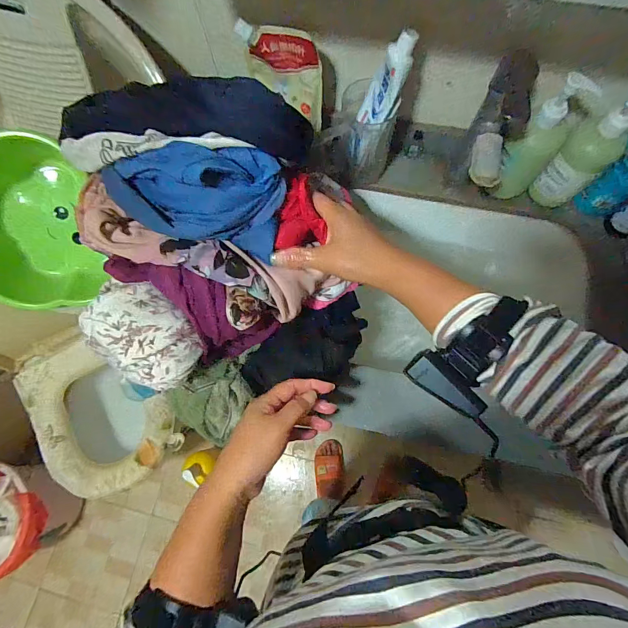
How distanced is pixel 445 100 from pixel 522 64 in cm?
11.4

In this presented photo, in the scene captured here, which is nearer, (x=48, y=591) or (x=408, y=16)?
(x=408, y=16)

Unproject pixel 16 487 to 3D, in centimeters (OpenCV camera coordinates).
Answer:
(-86.2, 50.2, 102.0)

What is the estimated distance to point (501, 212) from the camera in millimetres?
592

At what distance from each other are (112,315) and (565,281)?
2.225 ft

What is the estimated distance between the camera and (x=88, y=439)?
1.05 meters

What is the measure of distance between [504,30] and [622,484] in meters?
0.49

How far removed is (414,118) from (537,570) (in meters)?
0.57

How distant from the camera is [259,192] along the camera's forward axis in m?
0.34

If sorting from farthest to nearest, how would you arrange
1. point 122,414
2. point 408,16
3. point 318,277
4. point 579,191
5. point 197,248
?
point 122,414
point 579,191
point 408,16
point 318,277
point 197,248

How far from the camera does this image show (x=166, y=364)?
36.3cm

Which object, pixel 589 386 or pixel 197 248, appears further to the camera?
pixel 197 248

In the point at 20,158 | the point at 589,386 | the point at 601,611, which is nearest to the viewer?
the point at 601,611

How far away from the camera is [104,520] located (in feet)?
4.21

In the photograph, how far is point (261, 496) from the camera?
1.21m

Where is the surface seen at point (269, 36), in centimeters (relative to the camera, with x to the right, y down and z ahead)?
(-5.6, -34.9, 44.3)

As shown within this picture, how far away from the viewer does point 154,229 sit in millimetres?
350

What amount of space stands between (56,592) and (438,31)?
6.048 feet

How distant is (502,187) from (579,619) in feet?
1.77

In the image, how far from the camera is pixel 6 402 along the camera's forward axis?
107.9 cm

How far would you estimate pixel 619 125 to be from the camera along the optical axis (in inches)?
16.72

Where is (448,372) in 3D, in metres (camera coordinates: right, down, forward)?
(0.119, 0.052, 0.313)

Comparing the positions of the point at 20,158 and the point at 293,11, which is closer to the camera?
the point at 293,11
